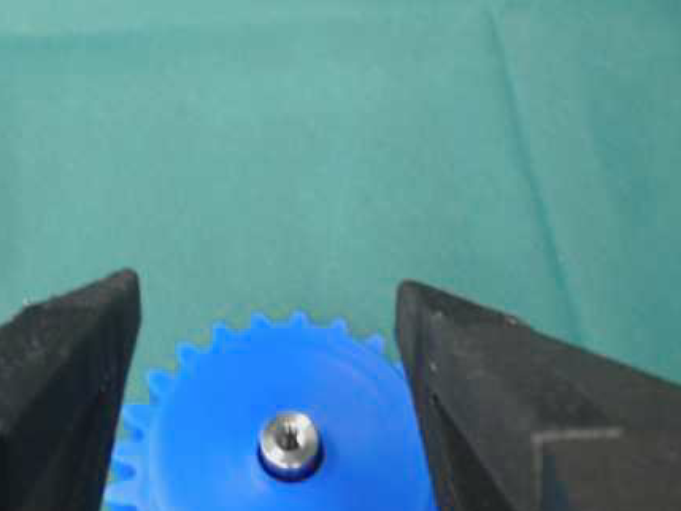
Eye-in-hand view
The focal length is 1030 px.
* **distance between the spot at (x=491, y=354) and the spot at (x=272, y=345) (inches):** 4.3
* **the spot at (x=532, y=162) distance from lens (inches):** 12.0
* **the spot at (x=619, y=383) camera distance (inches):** 4.3
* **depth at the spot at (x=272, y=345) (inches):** 8.7
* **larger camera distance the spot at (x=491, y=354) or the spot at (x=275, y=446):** spot at (x=275, y=446)
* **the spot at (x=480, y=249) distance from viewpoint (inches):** 11.4
